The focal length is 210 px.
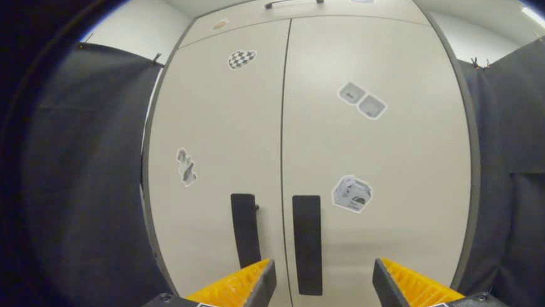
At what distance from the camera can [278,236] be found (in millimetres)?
229

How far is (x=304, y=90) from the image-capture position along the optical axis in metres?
0.244

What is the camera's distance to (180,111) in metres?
0.313

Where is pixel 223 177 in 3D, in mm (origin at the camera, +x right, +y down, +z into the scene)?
(-67, 34, 265)

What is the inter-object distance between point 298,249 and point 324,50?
301mm

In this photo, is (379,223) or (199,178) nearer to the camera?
(379,223)

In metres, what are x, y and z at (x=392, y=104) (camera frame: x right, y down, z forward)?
(0.139, -0.073, 0.206)

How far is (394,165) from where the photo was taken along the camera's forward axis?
0.196 metres

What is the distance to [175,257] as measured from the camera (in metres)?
0.289

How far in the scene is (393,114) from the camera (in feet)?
0.670

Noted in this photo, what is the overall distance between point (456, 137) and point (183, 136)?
38.7 cm

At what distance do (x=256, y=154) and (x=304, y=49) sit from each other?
0.183m

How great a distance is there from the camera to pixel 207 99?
0.295m

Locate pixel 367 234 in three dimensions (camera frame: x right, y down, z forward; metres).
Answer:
(0.107, 0.106, 0.195)

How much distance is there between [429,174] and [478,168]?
79 millimetres

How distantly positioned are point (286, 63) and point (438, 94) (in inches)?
8.29

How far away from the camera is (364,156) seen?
0.209m

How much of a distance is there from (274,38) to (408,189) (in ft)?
1.036

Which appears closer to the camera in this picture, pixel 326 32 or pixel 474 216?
pixel 474 216

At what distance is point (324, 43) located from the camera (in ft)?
0.813
